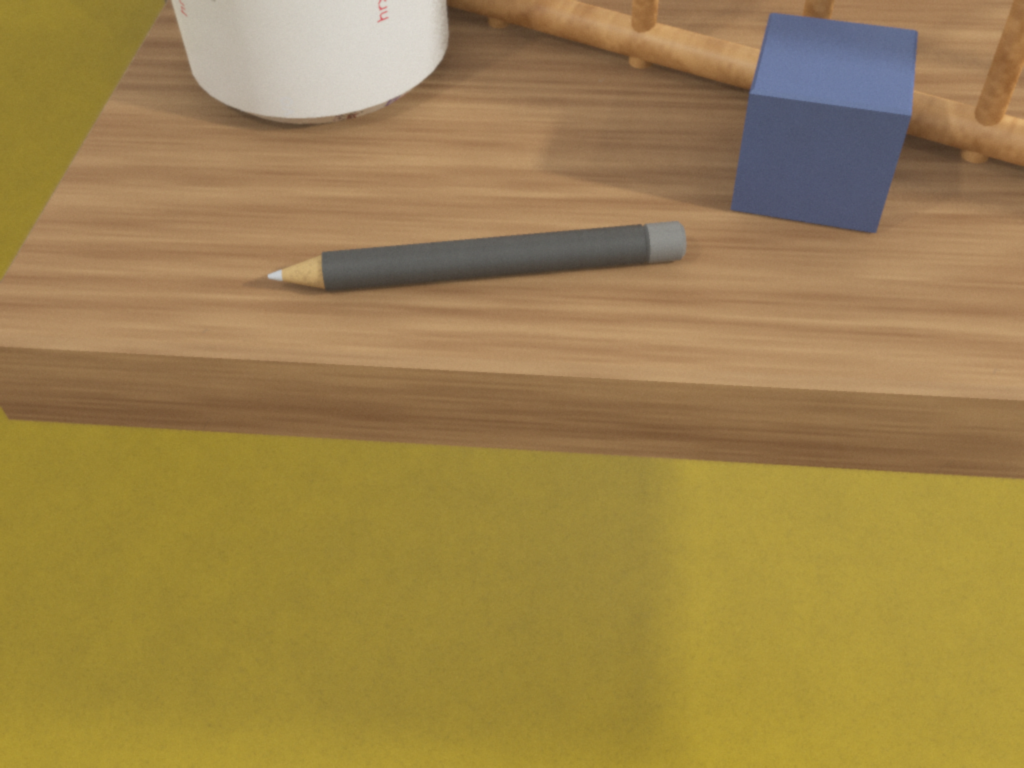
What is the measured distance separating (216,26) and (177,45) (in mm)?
57

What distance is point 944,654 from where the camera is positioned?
1070 millimetres

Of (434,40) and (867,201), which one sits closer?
(867,201)

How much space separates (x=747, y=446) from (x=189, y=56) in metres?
0.17

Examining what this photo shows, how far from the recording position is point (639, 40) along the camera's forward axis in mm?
285

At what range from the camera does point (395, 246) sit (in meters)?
0.23

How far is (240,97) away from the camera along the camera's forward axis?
0.890 ft

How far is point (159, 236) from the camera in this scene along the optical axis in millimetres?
252

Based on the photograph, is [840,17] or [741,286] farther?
[840,17]

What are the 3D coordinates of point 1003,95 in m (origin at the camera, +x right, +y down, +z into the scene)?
(0.114, -0.067, 0.247)

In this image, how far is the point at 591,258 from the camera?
0.770ft

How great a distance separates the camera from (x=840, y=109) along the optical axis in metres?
0.22

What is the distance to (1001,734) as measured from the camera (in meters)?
1.01

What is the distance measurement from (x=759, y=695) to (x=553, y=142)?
889 millimetres

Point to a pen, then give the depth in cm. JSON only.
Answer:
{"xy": [489, 257], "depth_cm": 23.3}

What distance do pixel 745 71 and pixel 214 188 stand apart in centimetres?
13.8

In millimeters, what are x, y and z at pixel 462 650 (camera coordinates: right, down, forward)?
(-51, 272, 1087)

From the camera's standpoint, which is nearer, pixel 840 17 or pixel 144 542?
pixel 840 17
